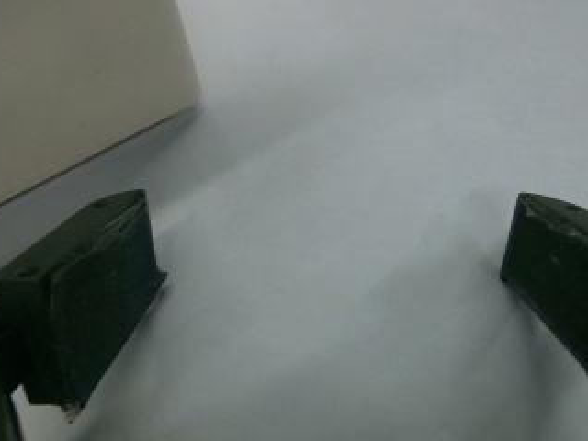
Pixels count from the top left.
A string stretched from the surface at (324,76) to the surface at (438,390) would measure 94 mm.
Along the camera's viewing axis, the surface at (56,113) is 92 mm out.
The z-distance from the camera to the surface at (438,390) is 87 mm.
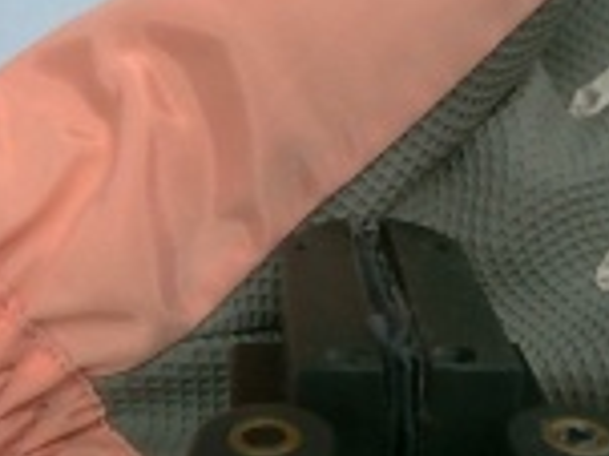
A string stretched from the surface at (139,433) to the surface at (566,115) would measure 74 mm.
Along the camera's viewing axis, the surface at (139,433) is 116 mm out.
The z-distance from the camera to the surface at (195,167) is 124 mm.
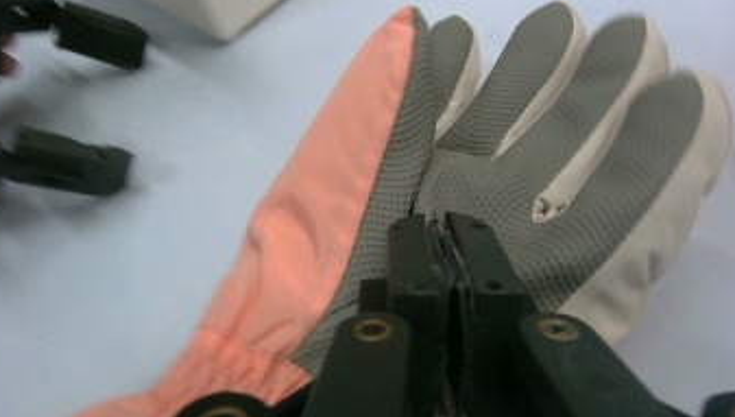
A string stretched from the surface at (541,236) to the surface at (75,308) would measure 173 mm.
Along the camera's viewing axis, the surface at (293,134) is 211 mm out.
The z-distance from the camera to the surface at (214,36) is 259 mm.
